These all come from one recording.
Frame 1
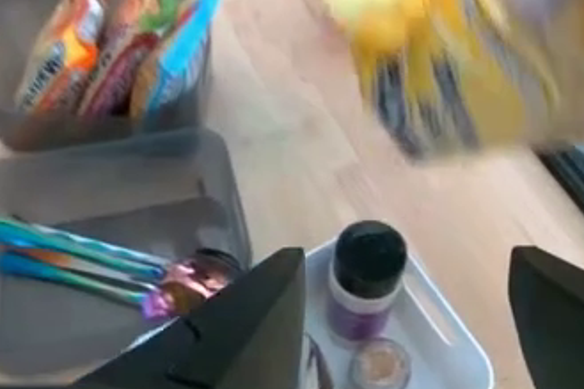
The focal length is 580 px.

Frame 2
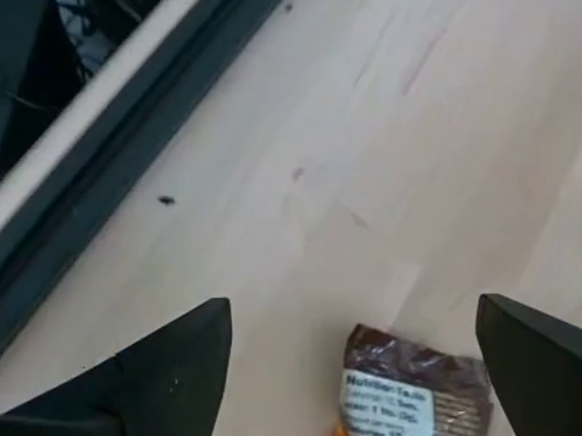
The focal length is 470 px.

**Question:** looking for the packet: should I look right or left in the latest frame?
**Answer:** right

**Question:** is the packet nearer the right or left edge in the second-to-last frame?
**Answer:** left

